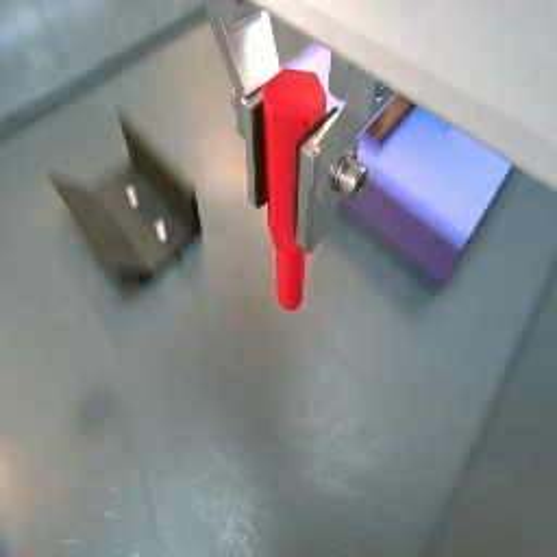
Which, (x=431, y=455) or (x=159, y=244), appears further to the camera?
(x=159, y=244)

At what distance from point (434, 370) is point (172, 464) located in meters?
0.22

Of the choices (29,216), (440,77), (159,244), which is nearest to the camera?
(440,77)

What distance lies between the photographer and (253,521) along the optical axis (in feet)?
0.77

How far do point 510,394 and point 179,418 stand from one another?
259 mm

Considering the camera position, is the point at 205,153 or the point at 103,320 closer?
the point at 103,320

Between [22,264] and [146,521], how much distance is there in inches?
8.85

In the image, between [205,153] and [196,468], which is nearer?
[196,468]

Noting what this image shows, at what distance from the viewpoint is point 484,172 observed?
0.31 m

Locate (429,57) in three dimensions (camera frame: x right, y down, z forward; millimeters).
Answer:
(31, -32, 66)

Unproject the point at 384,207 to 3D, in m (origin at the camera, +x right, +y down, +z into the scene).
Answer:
(0.104, -0.049, 0.315)

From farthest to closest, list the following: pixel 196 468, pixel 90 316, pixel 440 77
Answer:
pixel 90 316 > pixel 196 468 > pixel 440 77

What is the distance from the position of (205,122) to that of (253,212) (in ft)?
0.42

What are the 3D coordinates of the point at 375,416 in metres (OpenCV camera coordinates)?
(0.081, 0.082, 0.266)

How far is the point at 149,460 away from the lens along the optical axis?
249 millimetres

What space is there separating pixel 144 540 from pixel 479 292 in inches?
12.59

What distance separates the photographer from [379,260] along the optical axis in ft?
1.09

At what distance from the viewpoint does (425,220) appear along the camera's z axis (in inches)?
11.34

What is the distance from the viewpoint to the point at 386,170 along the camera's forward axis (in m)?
0.31

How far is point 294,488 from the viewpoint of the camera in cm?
24.2

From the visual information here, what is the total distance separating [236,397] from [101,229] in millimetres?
168

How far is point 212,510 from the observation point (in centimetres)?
23.6

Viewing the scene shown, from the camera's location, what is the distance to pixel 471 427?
262 millimetres
